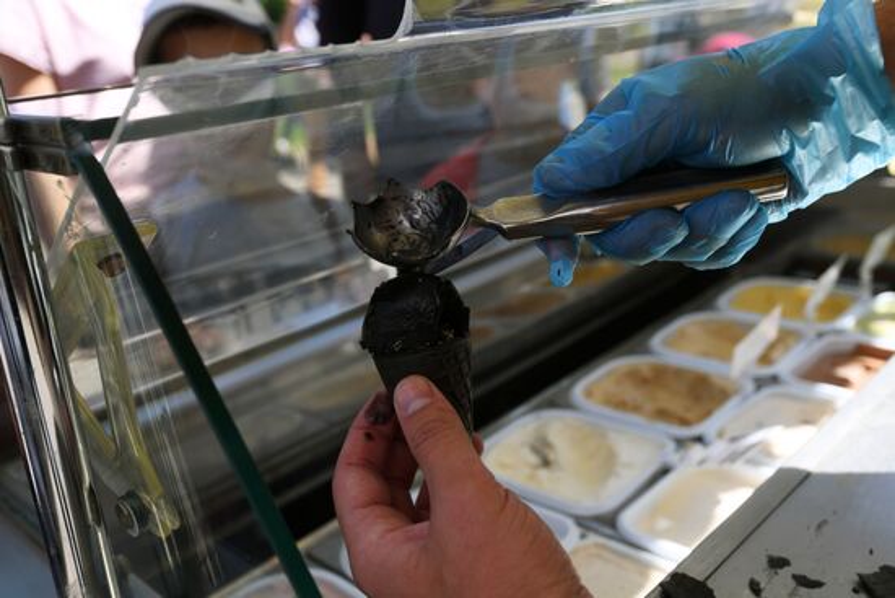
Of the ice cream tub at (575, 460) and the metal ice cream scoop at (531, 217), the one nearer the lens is the metal ice cream scoop.
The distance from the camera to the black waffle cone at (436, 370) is 55.0 cm.
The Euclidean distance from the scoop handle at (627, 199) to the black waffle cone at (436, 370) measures 14.8 cm.
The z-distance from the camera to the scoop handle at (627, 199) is 62.3 cm.
